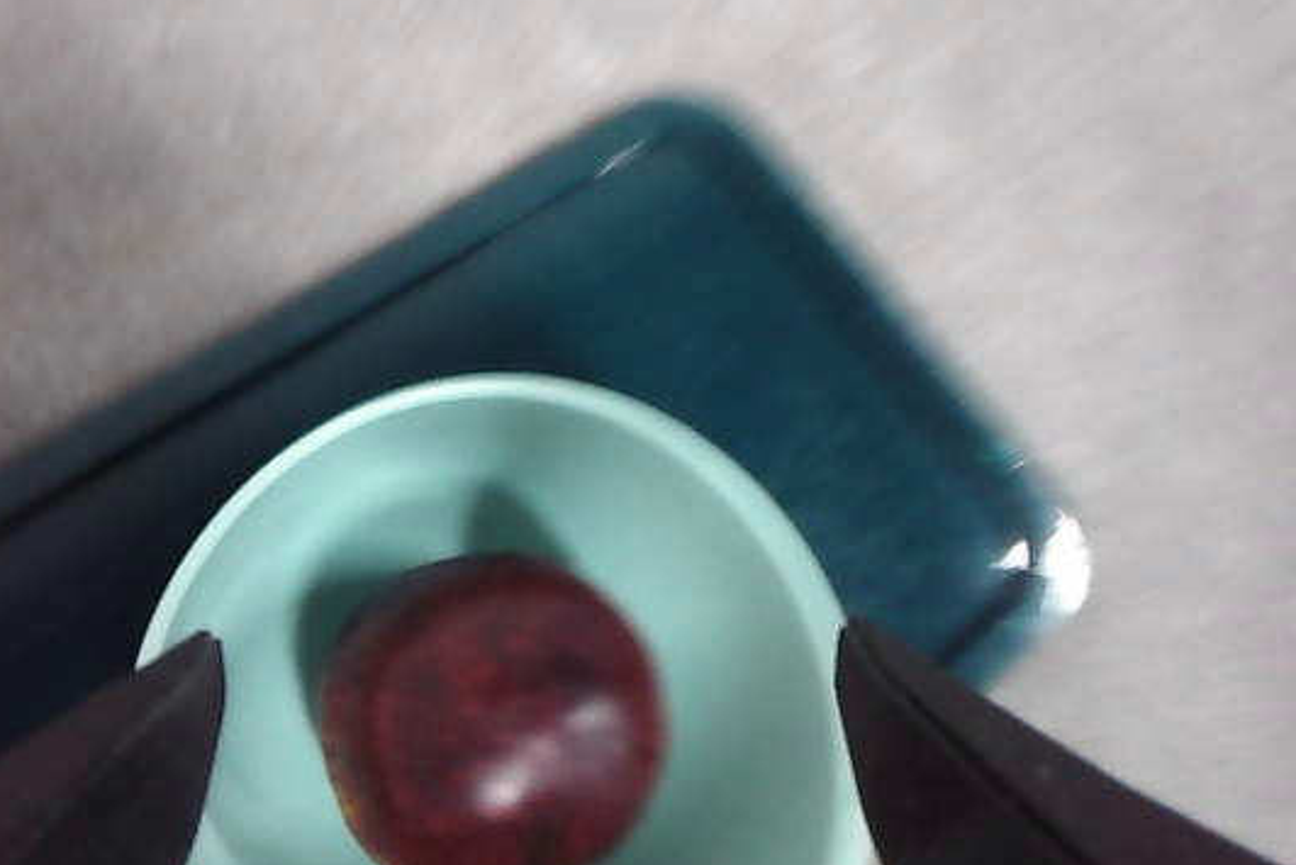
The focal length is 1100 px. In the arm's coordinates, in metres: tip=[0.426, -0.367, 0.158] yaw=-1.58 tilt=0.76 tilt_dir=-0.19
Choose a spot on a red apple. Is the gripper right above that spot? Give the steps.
Red apple: pixel (493, 707)
Spot straight below the gripper: (467, 724)
Offset right in the image ≈ 0.004 m
Offset up in the image ≈ 0.003 m
Image right, in the arm's axes = (cos(yaw), sin(yaw)) = (cos(-1.58), sin(-1.58)) = (-0.009, -1.000)
Image up, in the arm's axes = (-sin(yaw), cos(yaw)) = (1.000, -0.009)
Move = offset right · image right + offset up · image up = 0.004 · (-0.009, -1.000) + 0.003 · (1.000, -0.009) = (0.003, -0.004) m
New position = tip + move = (0.426, -0.367) + (0.003, -0.004) = (0.429, -0.371) m
Length of the move = √(0.003² + (-0.004)²) = 0.005 m
Lined up (within 0.02 m)? 0.005 < 0.02, so yes
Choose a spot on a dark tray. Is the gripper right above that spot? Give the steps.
Dark tray: pixel (644, 261)
Spot straight below the gripper: (467, 724)
Offset right in the image ≈ 0.046 m
Offset up in the image ≈ 0.116 m
Image right, in the arm's axes = (cos(yaw), sin(yaw)) = (cos(-1.58), sin(-1.58)) = (-0.009, -1.000)
Image up, in the arm's axes = (-sin(yaw), cos(yaw)) = (1.000, -0.009)
Move = offset right · image right + offset up · image up = 0.046 · (-0.009, -1.000) + 0.116 · (1.000, -0.009) = (0.116, -0.047) m
New position = tip + move = (0.426, -0.367) + (0.116, -0.047) = (0.542, -0.414) m
Length of the move = √(0.116² + (-0.047)²) = 0.125 m
Lined up (within 0.02 m)? 0.125 ≥ 0.02, so no
